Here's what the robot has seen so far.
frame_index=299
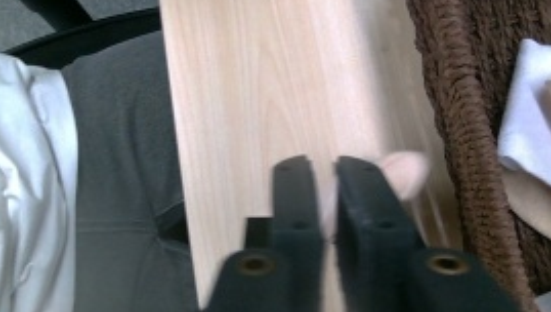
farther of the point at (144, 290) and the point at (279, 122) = point at (144, 290)
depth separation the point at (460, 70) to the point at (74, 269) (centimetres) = 21.1
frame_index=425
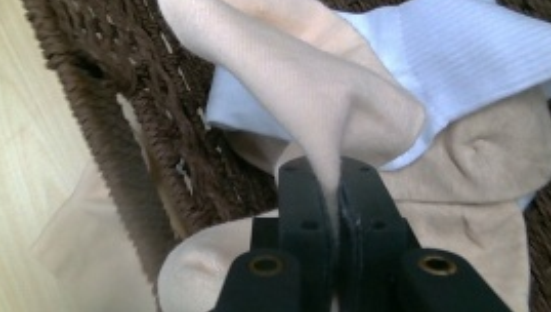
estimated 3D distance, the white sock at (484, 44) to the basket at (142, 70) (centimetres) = 16.1
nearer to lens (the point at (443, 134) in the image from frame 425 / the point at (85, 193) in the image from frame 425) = point at (443, 134) in the image from frame 425
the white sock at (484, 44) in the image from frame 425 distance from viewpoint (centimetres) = 20.5
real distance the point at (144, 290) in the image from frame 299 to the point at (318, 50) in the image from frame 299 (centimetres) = 25.1
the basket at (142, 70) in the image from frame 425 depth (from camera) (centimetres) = 21.4
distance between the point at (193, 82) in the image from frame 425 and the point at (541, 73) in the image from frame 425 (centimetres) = 18.1
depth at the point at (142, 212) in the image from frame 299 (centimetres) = 40.9
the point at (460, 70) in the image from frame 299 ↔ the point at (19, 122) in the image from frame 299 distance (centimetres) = 36.0
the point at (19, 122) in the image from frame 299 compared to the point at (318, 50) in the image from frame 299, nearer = point at (318, 50) in the image from frame 299
